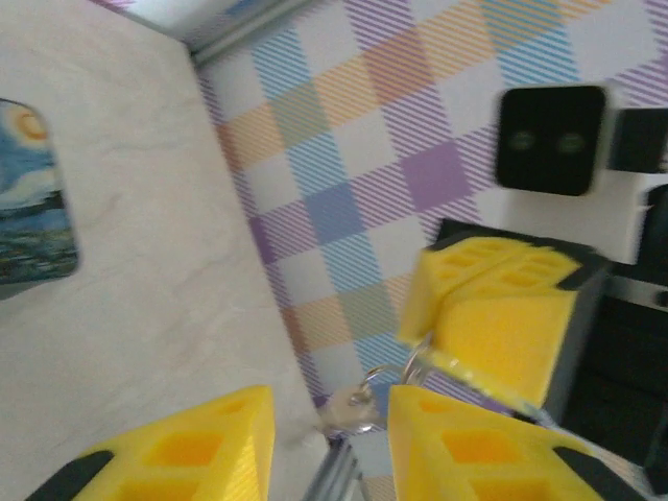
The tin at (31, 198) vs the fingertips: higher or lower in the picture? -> The tin at (31, 198) is higher in the picture.
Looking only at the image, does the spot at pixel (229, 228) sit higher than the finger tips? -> Yep.
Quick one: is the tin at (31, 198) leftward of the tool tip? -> yep
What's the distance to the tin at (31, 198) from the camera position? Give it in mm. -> I'd estimate 277 mm.
